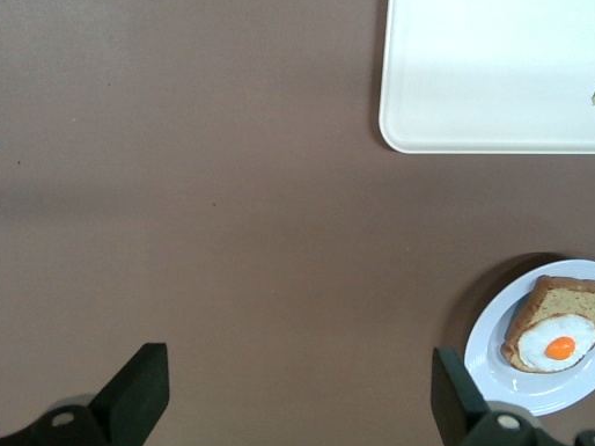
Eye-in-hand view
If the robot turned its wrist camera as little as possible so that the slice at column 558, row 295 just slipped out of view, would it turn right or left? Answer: left
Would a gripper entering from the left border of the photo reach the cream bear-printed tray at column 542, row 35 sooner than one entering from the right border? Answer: no
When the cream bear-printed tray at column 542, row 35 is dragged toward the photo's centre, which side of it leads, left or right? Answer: left
